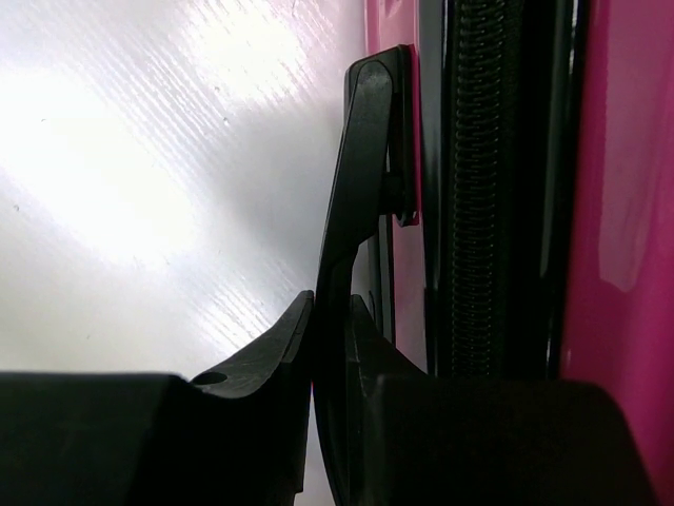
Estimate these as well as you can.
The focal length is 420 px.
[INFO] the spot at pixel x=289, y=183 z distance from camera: 0.183 m
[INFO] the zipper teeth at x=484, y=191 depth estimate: 0.101 m
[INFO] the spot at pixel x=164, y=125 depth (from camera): 0.167 m
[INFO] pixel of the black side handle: x=362, y=178
